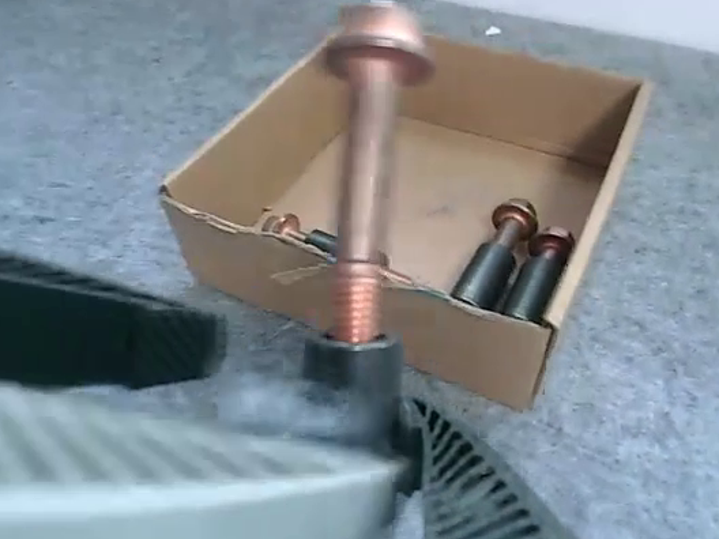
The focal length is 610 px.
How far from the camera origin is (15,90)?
1.294 ft

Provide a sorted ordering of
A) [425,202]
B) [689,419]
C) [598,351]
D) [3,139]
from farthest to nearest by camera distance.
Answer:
1. [3,139]
2. [425,202]
3. [598,351]
4. [689,419]

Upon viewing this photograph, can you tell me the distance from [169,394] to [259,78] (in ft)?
0.758

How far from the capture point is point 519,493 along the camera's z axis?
3.54 inches

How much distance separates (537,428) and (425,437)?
12.1 cm

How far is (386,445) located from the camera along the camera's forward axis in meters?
0.112

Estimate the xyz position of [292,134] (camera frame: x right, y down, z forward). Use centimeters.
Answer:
(-3.2, -6.6, 30.1)

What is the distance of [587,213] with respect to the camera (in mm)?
287

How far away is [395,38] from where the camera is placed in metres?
0.104

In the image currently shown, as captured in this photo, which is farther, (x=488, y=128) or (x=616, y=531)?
(x=488, y=128)

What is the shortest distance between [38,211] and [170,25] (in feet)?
0.659

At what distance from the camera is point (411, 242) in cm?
28.0

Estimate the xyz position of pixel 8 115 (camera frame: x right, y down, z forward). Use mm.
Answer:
(-206, -91, 375)

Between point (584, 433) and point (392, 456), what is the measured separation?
4.97 inches

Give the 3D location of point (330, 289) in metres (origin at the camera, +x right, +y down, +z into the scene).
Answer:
(-0.010, 0.007, 0.218)

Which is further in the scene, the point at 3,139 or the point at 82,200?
the point at 3,139

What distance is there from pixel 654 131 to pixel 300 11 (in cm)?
26.2

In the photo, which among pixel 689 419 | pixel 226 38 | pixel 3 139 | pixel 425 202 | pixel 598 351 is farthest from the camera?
pixel 226 38

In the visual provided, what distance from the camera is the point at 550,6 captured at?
1.392 ft

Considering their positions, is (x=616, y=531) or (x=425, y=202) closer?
(x=616, y=531)

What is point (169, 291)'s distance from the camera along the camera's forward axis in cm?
26.9

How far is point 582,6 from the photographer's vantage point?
0.414 metres

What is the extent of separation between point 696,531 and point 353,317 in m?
0.151
